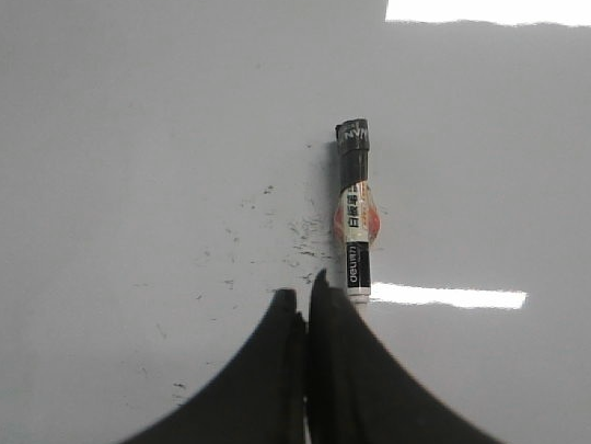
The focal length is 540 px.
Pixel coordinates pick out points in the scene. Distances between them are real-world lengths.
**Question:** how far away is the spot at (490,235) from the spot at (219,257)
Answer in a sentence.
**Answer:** The Euclidean distance from the spot at (219,257) to the spot at (490,235) measures 18.0cm.

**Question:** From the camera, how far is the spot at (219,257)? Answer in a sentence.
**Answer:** The spot at (219,257) sits 35.4cm from the camera.

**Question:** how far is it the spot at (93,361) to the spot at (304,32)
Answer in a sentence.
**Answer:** In the real scene, the spot at (93,361) and the spot at (304,32) are separated by 26.2cm, point to point.

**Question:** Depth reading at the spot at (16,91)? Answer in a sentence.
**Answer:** From the viewpoint of this photo, the spot at (16,91) is 38.6cm away.

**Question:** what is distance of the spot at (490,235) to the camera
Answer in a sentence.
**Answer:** The camera sees the spot at (490,235) at a depth of 35.3cm.

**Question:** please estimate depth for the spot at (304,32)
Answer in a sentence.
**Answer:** The image puts the spot at (304,32) at a depth of 38.3cm.

